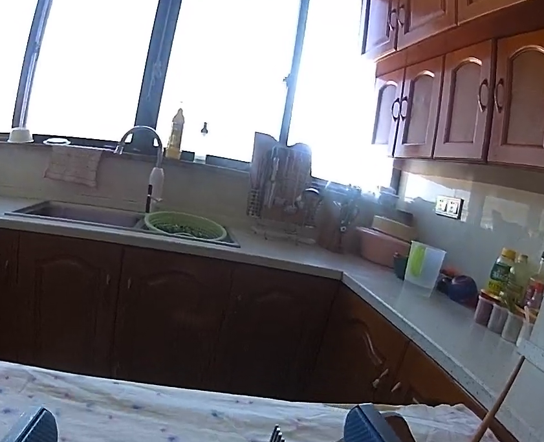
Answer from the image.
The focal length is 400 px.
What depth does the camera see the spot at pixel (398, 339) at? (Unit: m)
0.911 m.

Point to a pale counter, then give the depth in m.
(442, 321), 0.976 m

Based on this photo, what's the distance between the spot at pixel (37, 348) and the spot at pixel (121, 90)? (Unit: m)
I'd say 1.273 m.

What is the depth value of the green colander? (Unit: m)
1.438 m or so.

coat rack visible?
Nope

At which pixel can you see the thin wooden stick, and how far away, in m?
(487, 422), 0.212 m

